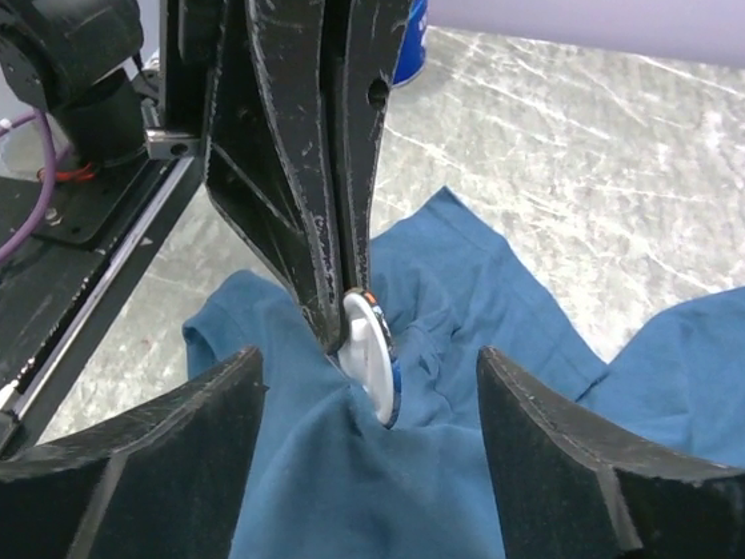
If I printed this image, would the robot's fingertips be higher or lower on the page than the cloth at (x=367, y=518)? higher
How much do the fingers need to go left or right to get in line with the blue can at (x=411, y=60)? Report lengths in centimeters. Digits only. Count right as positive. 2.3
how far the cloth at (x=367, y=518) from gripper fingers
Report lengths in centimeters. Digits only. 15.6
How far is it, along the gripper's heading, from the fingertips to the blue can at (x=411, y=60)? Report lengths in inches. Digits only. 15.1
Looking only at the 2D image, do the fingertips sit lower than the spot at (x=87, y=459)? no
